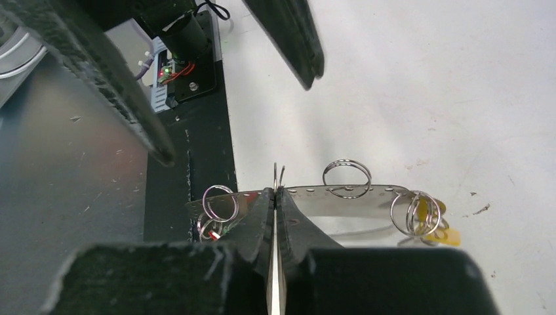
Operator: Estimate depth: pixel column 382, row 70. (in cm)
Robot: approximately 35.6 cm
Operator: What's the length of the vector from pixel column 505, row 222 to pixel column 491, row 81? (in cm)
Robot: approximately 15.9 cm
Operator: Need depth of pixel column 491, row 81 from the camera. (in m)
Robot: approximately 0.310 m
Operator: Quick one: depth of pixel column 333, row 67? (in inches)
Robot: approximately 15.0 in
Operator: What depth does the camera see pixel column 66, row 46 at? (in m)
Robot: approximately 0.083 m
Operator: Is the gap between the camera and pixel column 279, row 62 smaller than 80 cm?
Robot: yes
